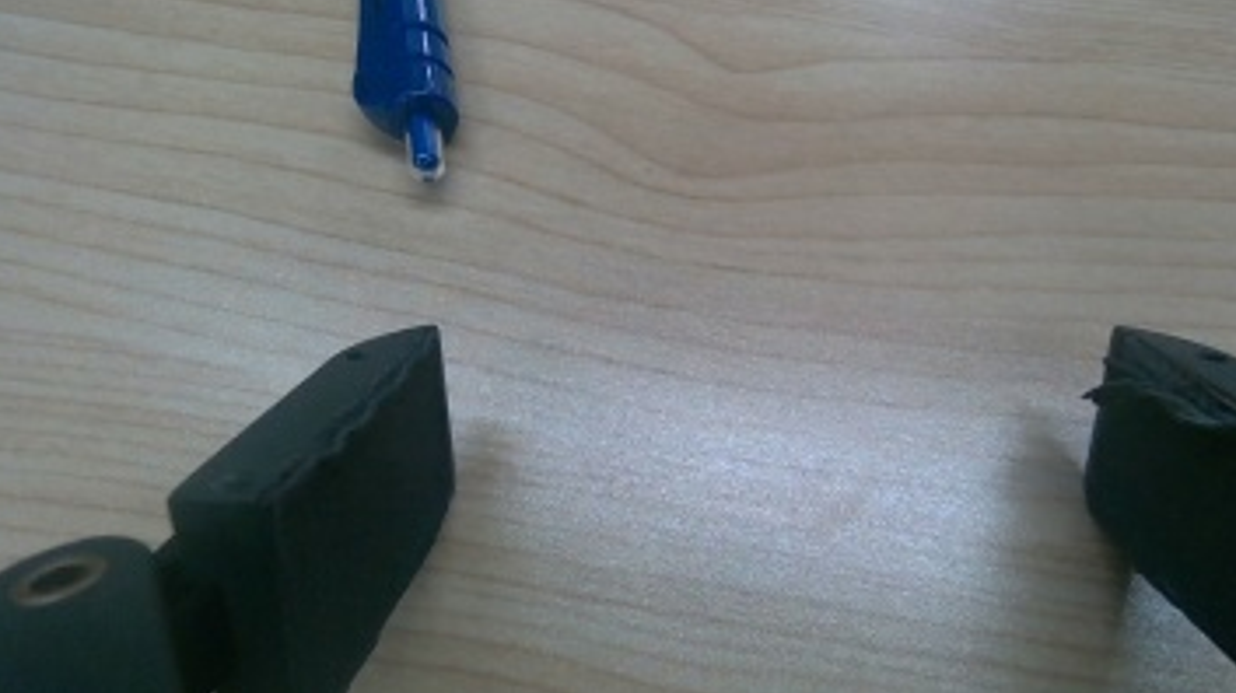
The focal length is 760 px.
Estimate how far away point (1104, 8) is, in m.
0.14
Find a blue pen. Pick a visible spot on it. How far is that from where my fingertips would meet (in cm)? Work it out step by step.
Where the fingertips would meet: pixel (762, 365), depth ~ 11.2 cm
Blue pen: pixel (400, 71), depth ~ 12.4 cm
Forward = object depth - fingertip depth = 12.4 - 11.2 = 1.2 cm
Right of the fingertips ~ -5.8 cm
Down from the fingertips ~ -4.7 cm
Straight-line distance = sqrt(forward**2 + right**2 + down**2) = sqrt(1.2**2 + (-5.8)**2 + (-4.7)**2) = 7.6 cm
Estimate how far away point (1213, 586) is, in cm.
7.1
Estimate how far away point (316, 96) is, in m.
0.13
